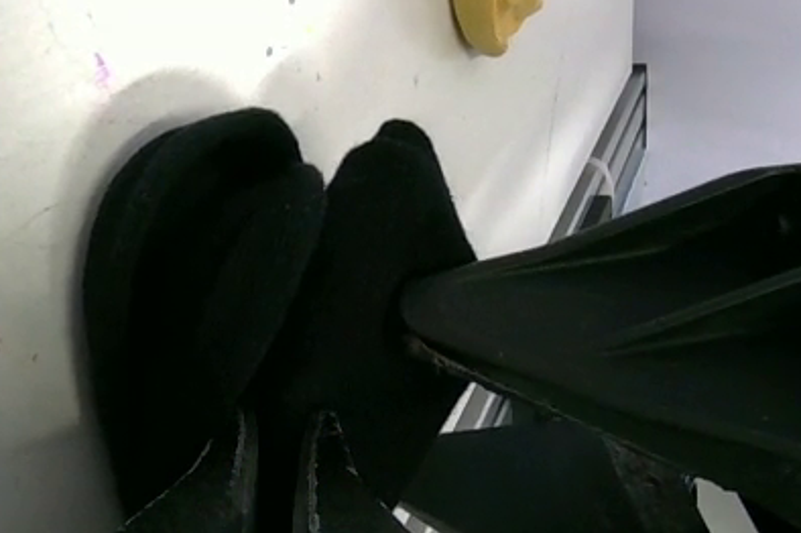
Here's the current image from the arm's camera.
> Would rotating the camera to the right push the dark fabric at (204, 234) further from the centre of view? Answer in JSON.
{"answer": "yes"}
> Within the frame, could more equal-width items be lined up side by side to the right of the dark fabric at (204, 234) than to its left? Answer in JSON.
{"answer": "yes"}
